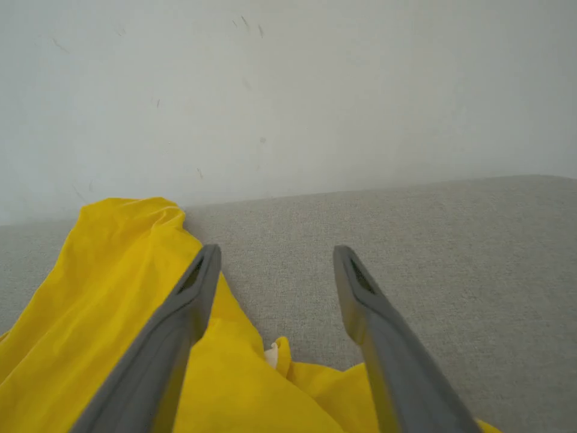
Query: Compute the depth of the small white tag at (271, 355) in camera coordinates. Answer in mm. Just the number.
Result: 186
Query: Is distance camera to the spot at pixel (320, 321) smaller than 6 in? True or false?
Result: false
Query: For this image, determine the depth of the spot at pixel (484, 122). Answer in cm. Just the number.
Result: 43.9
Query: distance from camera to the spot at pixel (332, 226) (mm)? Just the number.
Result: 323
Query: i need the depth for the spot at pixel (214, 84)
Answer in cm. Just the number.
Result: 42.5
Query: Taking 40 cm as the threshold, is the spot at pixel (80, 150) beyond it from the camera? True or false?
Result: true
